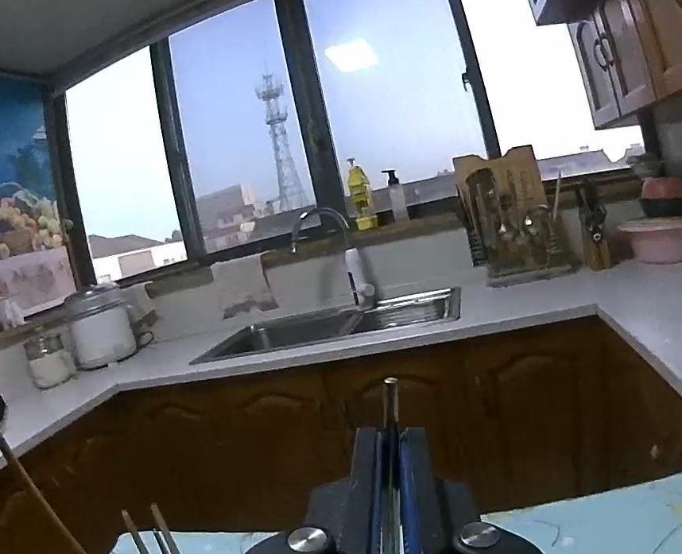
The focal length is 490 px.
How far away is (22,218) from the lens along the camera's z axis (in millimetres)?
1901

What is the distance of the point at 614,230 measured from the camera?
1447 millimetres

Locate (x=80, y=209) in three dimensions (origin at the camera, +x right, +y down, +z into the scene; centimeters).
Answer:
(-132.5, -36.1, 222.8)

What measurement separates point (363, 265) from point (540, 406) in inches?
30.52

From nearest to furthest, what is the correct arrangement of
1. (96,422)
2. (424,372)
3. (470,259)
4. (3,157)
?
1. (424,372)
2. (96,422)
3. (470,259)
4. (3,157)

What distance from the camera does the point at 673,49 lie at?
0.81m

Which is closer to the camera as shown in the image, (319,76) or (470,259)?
(470,259)

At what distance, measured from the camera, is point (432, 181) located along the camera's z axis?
5.922ft

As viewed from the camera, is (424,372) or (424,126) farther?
(424,126)

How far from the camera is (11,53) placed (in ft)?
5.68

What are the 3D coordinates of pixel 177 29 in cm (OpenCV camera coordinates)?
(-76.6, -114.4, 196.3)

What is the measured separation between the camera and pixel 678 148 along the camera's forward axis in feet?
4.65

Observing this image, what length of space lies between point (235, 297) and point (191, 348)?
0.917ft

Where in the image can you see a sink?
(335, 327)

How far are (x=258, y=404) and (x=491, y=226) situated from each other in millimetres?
866

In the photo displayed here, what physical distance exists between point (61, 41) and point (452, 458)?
7.813ft

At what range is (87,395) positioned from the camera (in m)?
1.37

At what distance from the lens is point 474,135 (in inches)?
70.14
